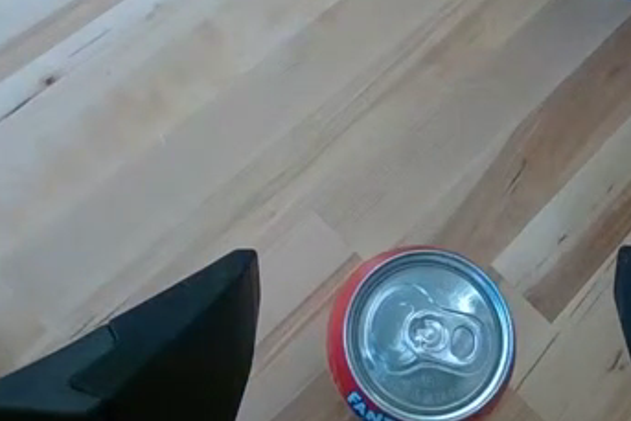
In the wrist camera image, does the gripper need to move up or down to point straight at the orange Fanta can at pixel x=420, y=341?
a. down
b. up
a
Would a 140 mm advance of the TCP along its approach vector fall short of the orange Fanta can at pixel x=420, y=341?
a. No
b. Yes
a
